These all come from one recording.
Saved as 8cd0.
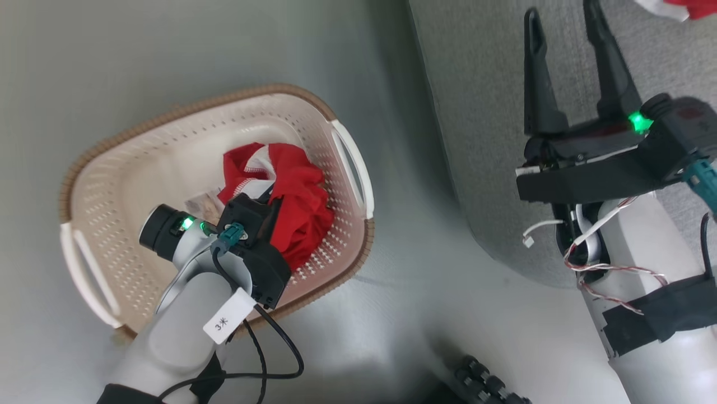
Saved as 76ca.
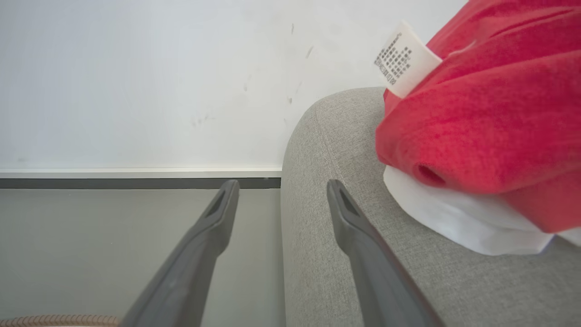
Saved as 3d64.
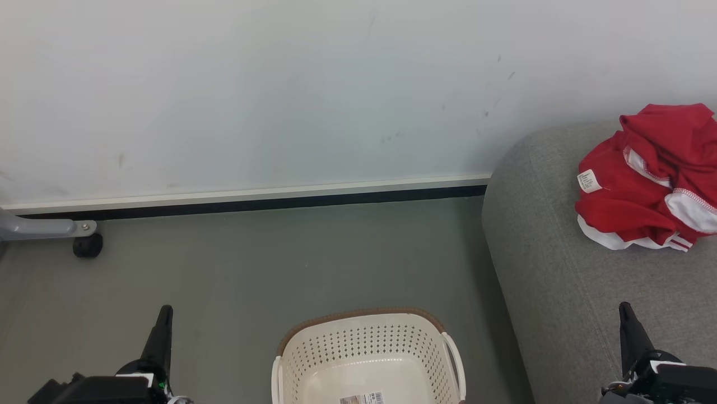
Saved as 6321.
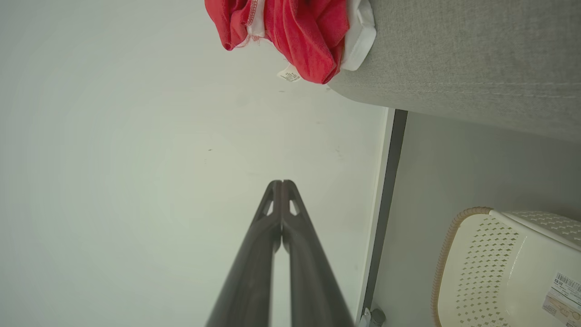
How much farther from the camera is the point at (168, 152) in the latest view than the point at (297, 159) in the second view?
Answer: 13.7 in
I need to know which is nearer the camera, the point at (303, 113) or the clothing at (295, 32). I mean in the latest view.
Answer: The clothing at (295, 32)
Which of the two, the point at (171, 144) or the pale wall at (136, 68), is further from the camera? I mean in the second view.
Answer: The point at (171, 144)
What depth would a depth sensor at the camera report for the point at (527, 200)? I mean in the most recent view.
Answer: 14.7 in
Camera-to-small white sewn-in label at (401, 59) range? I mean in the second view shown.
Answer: 4.6 in
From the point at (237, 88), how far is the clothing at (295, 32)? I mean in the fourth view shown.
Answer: 16.3 in
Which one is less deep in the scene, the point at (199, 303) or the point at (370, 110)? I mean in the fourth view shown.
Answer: The point at (370, 110)
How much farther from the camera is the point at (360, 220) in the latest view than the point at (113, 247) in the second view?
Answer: 12.9 in
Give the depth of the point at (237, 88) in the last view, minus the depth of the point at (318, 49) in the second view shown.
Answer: 7.0 in
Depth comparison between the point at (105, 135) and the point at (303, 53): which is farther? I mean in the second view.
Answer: The point at (105, 135)
